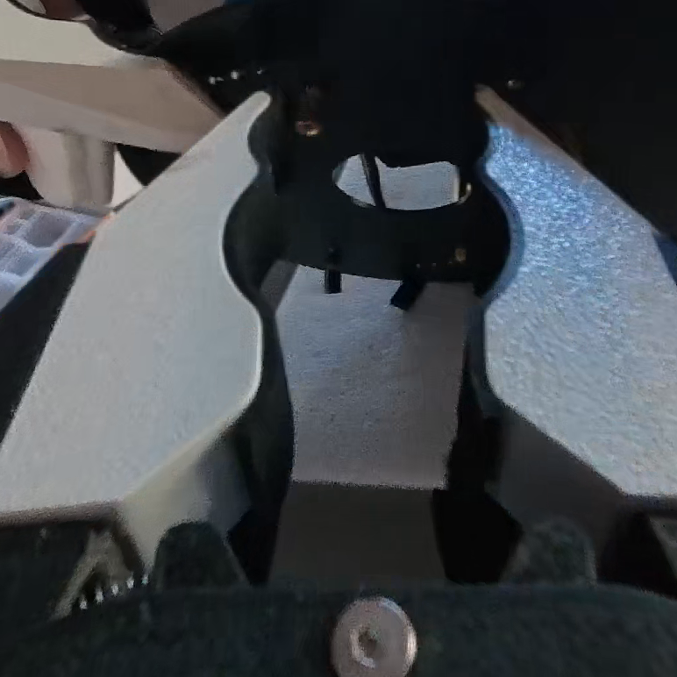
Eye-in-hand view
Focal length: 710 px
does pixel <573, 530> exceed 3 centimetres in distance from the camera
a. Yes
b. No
a
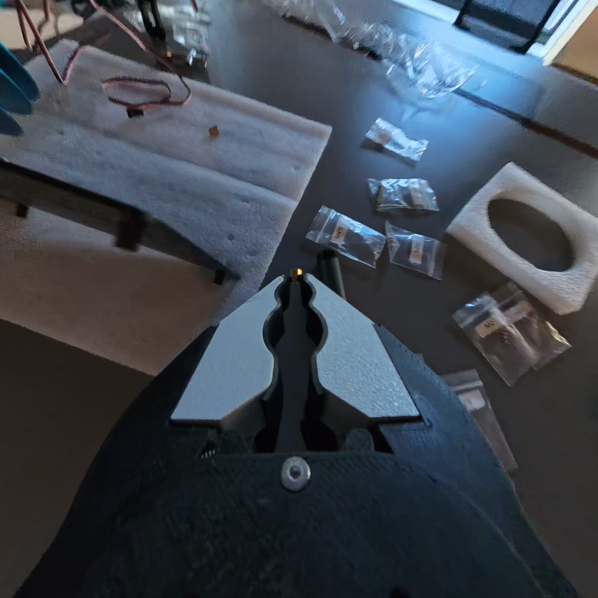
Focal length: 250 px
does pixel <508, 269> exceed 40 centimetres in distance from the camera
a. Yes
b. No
b
